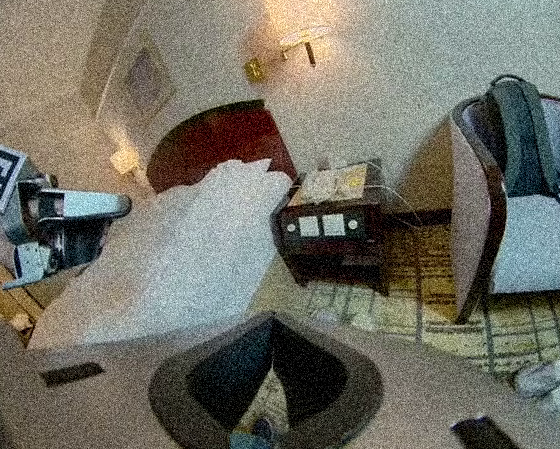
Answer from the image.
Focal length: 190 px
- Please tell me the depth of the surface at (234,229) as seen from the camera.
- The camera is separated from the surface at (234,229) by 31.2in.
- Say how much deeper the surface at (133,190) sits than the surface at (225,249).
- The surface at (133,190) is more remote from the camera than the surface at (225,249) by 71.5in.
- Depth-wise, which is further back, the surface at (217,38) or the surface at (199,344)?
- When the surface at (217,38) and the surface at (199,344) are compared by camera distance, the farther is the surface at (217,38).
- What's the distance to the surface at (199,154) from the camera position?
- From the viewpoint of this photo, the surface at (199,154) is 59.0in away.
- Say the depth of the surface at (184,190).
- The camera sees the surface at (184,190) at a depth of 56.2in.
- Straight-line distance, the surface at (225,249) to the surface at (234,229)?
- Measured in 3D, the distance from the surface at (225,249) to the surface at (234,229) is 3.8in.
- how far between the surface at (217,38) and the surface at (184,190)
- The vector from the surface at (217,38) to the surface at (184,190) has a length of 43.6in.
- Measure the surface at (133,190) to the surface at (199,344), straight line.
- From the surface at (133,190) to the surface at (199,344) it is 134.4in.
